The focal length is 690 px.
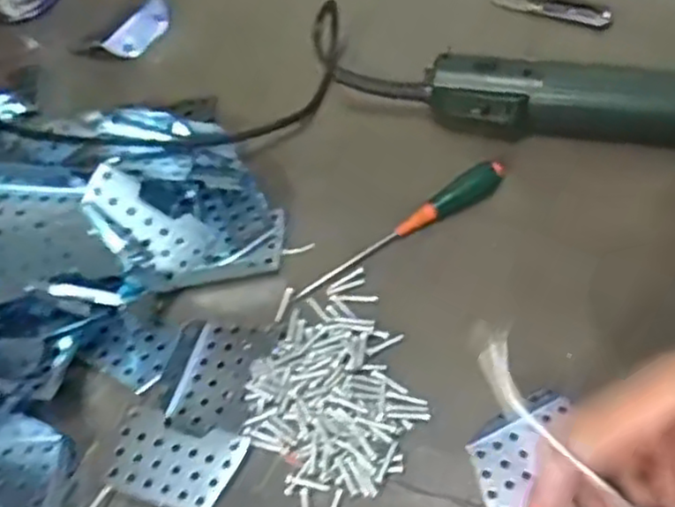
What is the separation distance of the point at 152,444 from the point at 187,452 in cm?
2.0

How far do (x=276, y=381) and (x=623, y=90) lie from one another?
0.27 m

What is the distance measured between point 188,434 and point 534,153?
0.877 feet

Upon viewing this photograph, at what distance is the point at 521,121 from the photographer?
17.38 inches

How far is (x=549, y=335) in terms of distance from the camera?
371 millimetres

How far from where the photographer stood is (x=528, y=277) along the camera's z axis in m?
0.38

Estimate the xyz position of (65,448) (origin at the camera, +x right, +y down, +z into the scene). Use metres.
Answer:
(-0.138, 0.103, 0.381)

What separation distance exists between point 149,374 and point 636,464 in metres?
0.28

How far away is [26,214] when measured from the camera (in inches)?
16.97

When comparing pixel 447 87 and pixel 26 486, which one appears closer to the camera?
pixel 26 486

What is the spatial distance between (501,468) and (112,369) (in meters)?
0.22

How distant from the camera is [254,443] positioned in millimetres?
368

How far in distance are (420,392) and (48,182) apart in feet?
0.82

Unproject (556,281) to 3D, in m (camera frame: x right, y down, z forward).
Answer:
(0.124, 0.016, 0.375)

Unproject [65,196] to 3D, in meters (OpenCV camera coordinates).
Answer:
(-0.151, -0.029, 0.439)

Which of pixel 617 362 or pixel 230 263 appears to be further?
pixel 230 263

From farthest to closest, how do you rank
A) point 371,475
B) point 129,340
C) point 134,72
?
point 134,72 > point 129,340 > point 371,475

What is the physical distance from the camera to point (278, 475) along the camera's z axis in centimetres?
35.5

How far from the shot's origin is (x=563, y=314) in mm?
369

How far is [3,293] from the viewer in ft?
1.26

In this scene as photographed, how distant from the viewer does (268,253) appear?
1.425 ft

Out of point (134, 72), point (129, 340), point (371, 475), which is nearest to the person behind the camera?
point (371, 475)
